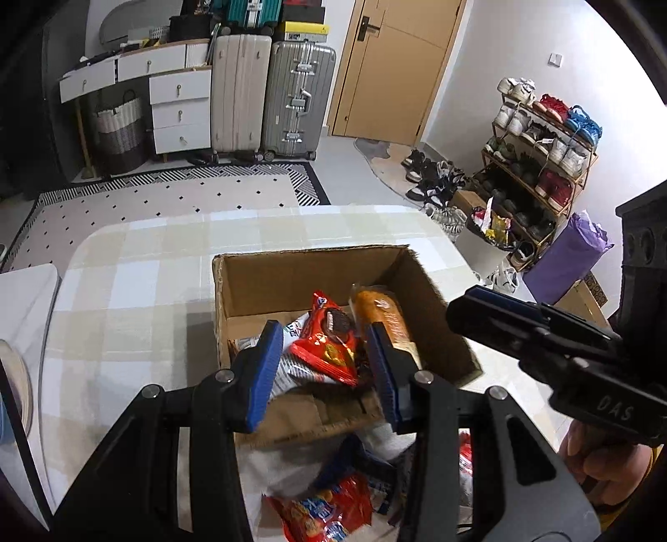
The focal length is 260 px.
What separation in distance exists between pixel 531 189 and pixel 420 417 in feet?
6.56

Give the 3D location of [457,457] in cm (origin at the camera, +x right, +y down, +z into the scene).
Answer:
(3.1, 4.6, 4.2)

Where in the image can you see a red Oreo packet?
[329,340]

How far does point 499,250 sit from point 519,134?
107.6 cm

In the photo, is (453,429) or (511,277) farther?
(511,277)

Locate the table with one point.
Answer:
(136, 267)

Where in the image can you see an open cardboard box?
[299,267]

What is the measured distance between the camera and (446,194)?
1.90m

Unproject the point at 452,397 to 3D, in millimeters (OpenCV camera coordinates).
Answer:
(37, 40, 63)

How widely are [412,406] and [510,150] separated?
224.6cm

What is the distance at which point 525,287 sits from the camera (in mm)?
1477

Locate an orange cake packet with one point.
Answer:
(382,312)

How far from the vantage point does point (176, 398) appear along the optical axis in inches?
2.50

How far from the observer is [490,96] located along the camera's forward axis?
5.964ft

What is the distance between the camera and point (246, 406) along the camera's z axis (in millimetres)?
63

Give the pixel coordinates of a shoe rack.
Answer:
[537,154]

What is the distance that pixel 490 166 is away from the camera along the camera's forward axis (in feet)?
6.03

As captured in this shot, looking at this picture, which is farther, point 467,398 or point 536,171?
point 536,171

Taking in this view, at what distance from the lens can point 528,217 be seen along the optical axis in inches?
58.09

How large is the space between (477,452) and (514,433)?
0.041 feet

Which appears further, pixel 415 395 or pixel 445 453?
pixel 415 395

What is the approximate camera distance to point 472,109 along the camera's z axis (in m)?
2.11
